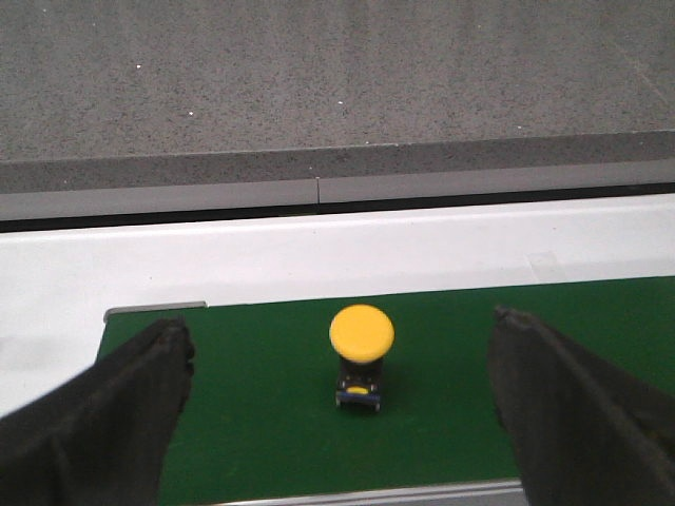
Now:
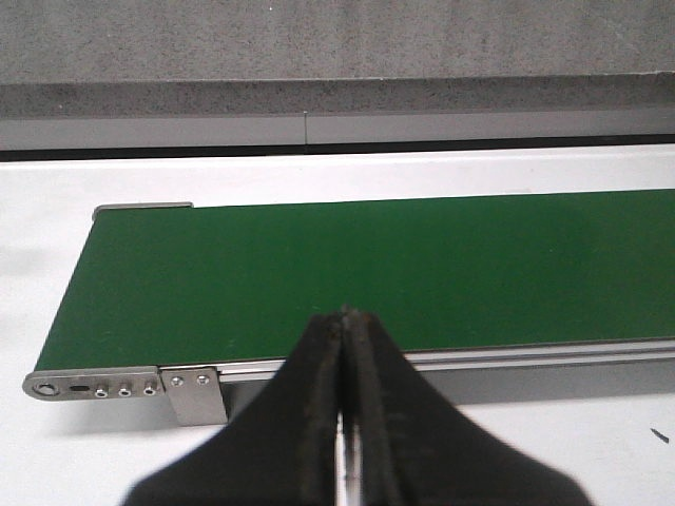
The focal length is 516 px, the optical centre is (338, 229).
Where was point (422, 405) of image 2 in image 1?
on the gripper
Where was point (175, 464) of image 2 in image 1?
on the gripper
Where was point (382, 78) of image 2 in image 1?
[397, 144]
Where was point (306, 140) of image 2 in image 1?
[319, 201]
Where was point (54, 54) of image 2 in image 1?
[56, 123]
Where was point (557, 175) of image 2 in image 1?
[581, 235]
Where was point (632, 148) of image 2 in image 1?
[659, 198]
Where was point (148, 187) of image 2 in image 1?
[158, 259]
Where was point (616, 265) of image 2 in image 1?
[651, 374]
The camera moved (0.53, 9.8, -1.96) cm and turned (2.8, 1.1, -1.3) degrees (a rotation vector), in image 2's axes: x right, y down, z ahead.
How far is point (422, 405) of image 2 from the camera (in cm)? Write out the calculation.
In image 1: it moves with the camera, so can't triangulate
Estimated depth ≈ 7.5 cm
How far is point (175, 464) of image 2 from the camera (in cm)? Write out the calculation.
In image 1: it moves with the camera, so can't triangulate
Estimated depth ≈ 6.5 cm
